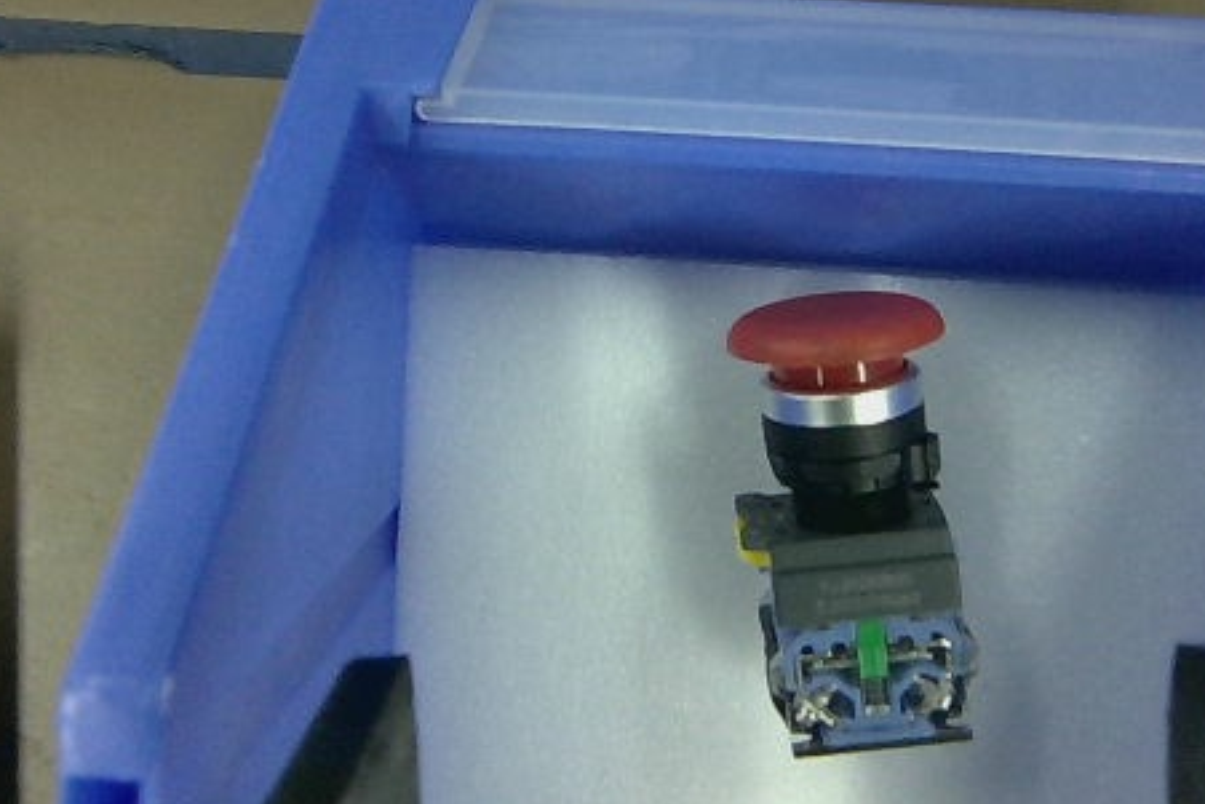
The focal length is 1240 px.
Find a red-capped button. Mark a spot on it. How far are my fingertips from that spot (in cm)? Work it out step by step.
Where the fingertips would meet: at (786, 679), depth ≈ 16.0 cm
Red-capped button: at (840, 340), depth ≈ 21.5 cm
Forward = object depth - fingertip depth = 21.5 - 16.0 = 5.5 cm
Right of the fingertips ≈ 1.3 cm
Down from the fingertips ≈ -3.9 cm
Distance = sqrt(forward^2 + right^2 + down^2) = sqrt(5.5^2 + 1.3^2 + (-3.9)^2) = 6.9 cm
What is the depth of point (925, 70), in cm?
21.4
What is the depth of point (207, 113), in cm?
27.3
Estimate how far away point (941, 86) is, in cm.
21.2
